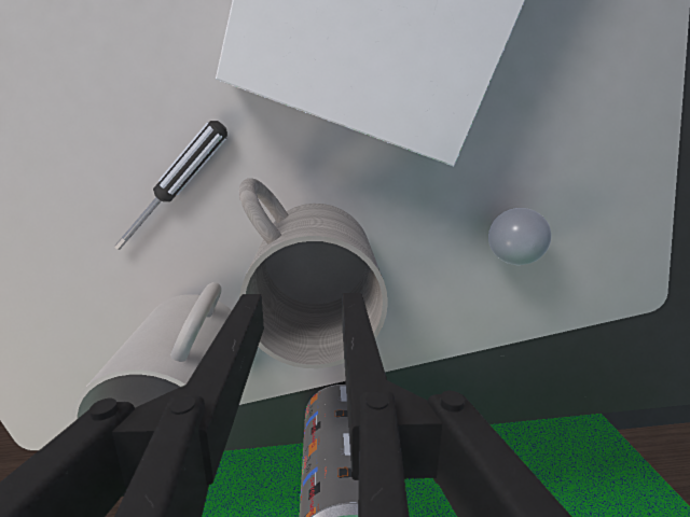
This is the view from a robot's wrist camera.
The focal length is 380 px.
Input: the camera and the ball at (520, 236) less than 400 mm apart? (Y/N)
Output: Y
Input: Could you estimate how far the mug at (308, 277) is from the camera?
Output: 306 mm
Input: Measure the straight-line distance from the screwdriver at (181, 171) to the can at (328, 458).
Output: 225 mm
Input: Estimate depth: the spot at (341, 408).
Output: 314 mm
